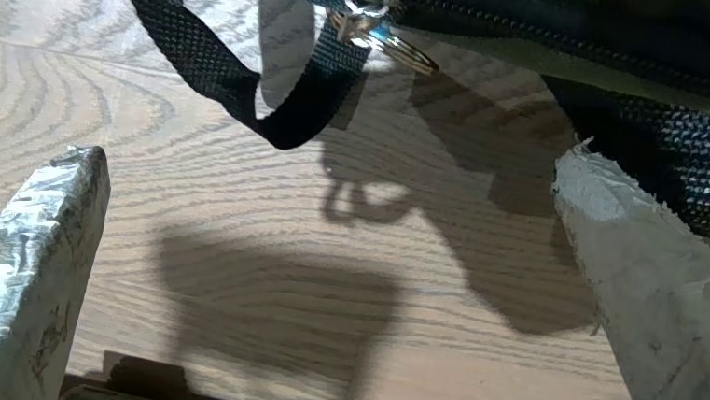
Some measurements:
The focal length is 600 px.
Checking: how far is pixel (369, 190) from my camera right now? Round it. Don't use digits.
thirty-one centimetres
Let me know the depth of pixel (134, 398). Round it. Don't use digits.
thirty-four centimetres
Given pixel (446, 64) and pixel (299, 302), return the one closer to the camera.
pixel (446, 64)
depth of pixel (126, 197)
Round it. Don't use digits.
thirty-two centimetres
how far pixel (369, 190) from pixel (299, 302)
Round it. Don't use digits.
eight centimetres
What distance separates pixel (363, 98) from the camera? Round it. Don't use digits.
twenty-nine centimetres
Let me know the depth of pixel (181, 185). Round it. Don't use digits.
thirty-two centimetres
